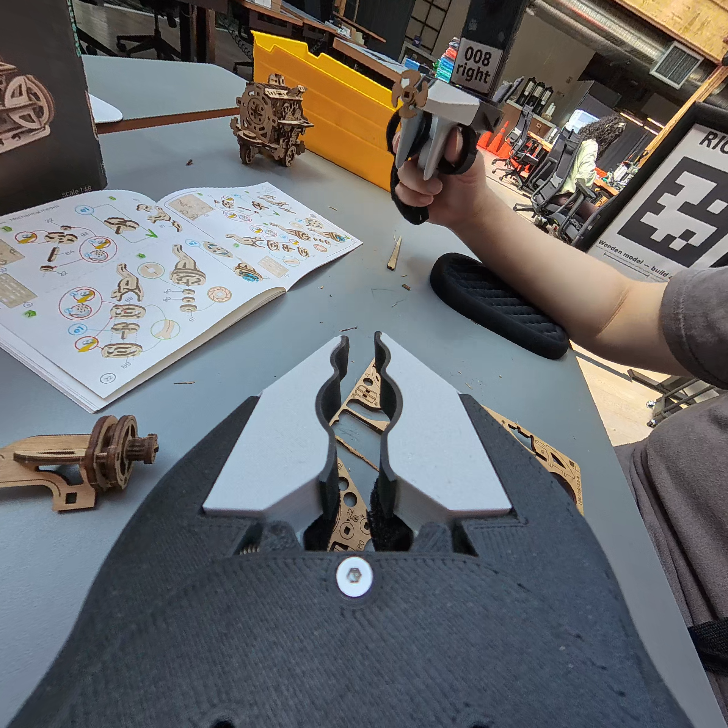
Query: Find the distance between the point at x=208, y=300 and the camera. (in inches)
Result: 7.9
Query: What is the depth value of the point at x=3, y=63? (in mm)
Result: 164
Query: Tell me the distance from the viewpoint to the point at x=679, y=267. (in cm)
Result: 63.7
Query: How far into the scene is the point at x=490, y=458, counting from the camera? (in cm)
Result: 7.5
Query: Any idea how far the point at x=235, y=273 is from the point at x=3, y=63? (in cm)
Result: 15.0
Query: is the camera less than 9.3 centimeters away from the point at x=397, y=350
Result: No
